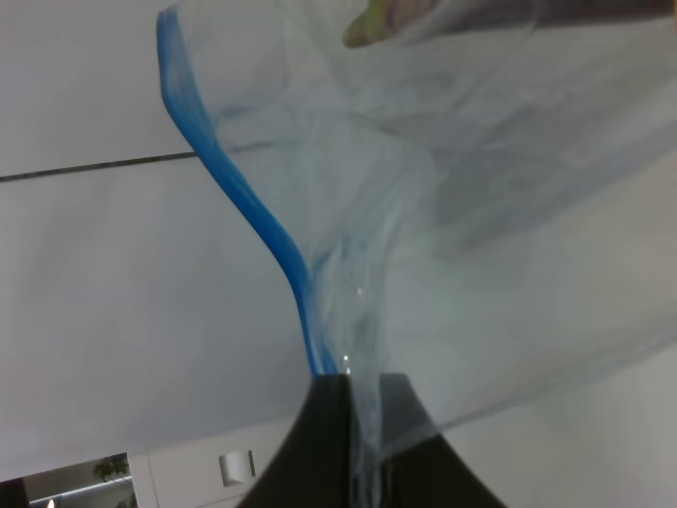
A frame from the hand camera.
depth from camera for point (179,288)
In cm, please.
44.4 cm.
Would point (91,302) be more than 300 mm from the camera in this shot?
Yep.
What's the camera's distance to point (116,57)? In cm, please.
45.7 cm.
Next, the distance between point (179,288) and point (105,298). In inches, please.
2.0 in.
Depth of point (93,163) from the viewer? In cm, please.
45.4 cm.
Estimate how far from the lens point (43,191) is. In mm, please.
447 mm.
